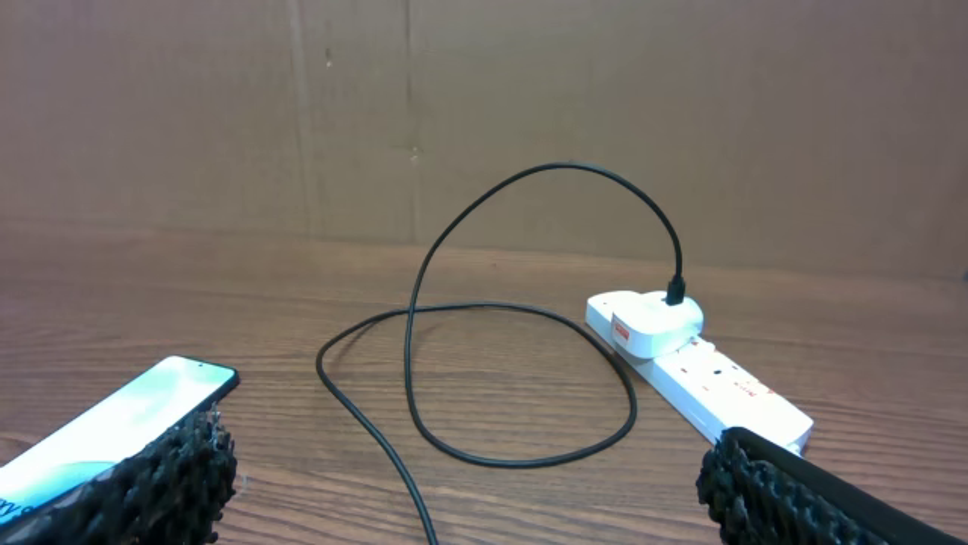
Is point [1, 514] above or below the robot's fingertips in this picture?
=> Below.
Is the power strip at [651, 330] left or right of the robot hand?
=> Right.
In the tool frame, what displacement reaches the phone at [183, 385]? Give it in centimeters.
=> 23.1 centimeters left, 16.6 centimeters down and 23.3 centimeters forward.
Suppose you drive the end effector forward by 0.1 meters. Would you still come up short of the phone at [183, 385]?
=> Yes.
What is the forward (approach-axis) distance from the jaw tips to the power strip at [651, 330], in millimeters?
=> About 252 millimeters.
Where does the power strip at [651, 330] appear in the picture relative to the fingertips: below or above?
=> Above.
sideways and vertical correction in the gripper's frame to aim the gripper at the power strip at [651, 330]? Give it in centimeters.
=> 13.0 centimeters right and 12.7 centimeters down.
